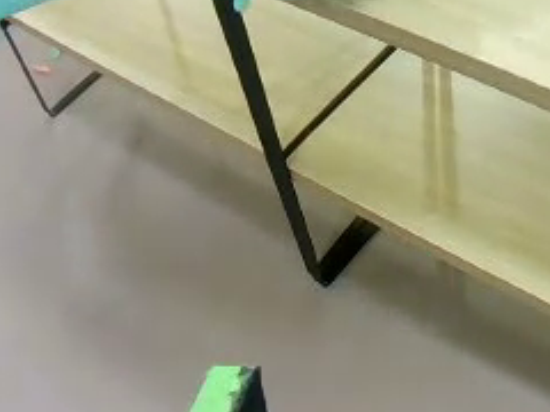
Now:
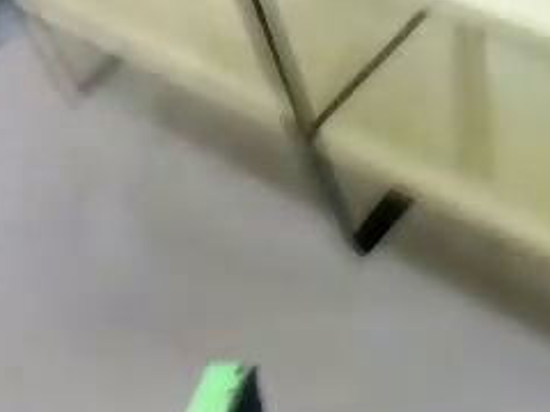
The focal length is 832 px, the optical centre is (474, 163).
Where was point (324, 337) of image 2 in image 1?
[288, 363]
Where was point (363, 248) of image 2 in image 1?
[325, 279]
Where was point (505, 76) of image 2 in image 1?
[472, 112]
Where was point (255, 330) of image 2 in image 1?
[226, 352]
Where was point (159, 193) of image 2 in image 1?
[125, 216]
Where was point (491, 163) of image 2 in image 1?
[455, 198]
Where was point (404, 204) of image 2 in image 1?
[366, 236]
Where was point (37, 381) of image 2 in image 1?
[2, 399]
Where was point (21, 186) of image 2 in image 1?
out of view
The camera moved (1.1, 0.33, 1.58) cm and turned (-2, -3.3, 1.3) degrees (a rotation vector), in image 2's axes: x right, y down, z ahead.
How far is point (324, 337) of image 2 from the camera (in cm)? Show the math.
Same point in image 1: (288, 363)
Lens distortion: too large to triangulate
Depth ≈ 71.3 cm
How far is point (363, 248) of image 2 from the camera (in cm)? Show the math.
Same point in image 1: (325, 279)
Lens distortion: small
Without the rotation = (325, 279) rotated by (2, 3.3, -1.3) degrees = (377, 251)
Shift in x = 377 − 363 = 14 px
Pixels from centre = 377 − 474 = -97 px
Depth = (focal length × move right − pixels from centre × move ahead) / shift = (832 × 1.1 − (-97) × 1.58) / 14 = (915.2 − (-153.26)) / 14 = 1068.46 / 14 = 76.3 cm
